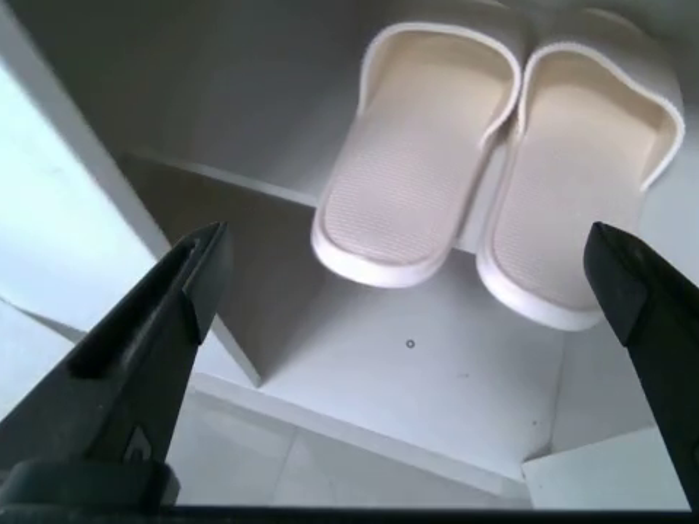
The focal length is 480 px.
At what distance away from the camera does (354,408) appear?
45.7 cm

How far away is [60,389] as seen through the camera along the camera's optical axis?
3.06 inches

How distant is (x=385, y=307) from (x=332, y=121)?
0.235 meters

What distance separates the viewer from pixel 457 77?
0.301m

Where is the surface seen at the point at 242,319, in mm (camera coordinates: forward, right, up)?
(501, -110, -59)

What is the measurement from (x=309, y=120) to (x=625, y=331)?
25.2 centimetres

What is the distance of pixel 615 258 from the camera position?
110mm

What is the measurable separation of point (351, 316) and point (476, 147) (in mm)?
250

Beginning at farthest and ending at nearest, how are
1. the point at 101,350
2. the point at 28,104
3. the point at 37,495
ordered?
1. the point at 28,104
2. the point at 101,350
3. the point at 37,495

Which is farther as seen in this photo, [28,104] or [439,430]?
[439,430]

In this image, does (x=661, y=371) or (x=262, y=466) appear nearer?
(x=661, y=371)

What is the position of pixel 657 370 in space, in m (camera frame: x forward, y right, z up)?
(0.094, 0.064, -0.023)

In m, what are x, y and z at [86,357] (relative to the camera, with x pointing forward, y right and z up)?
(0.084, -0.045, -0.016)

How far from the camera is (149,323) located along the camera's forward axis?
92 mm

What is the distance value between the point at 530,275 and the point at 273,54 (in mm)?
235

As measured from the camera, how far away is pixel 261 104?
320 millimetres

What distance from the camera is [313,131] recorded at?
1.014 ft

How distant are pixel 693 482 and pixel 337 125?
27.3 centimetres

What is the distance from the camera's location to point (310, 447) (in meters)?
0.576

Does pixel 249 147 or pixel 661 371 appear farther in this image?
pixel 249 147

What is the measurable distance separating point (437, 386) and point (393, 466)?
16.3 centimetres

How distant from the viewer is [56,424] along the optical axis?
7.2cm

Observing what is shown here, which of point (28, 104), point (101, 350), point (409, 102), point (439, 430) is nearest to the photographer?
point (101, 350)
